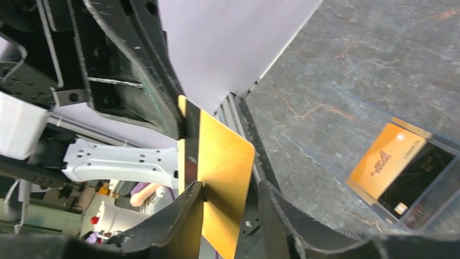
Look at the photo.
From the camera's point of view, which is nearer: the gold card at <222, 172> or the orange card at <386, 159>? The gold card.
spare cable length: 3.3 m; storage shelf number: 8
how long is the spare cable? 3.3 m
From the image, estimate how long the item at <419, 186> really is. About 8.4 centimeters.
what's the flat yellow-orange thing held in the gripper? a card
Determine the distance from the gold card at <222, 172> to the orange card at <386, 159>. About 28.1 centimeters.
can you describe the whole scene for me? a close-up view shows a black gripper holding a yellow-orange card near the middle, with dark fingertips at the bottom edge. on the right, a clear holder with an orange and black item sits on a gray surface with marble-like veins. on the left there are black and white mechanical parts, with a cluttered area below them.
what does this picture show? a robot gripper holds a yellow-orange card above a gray marbled surface, with a clear holder containing an orange and black item on the right.
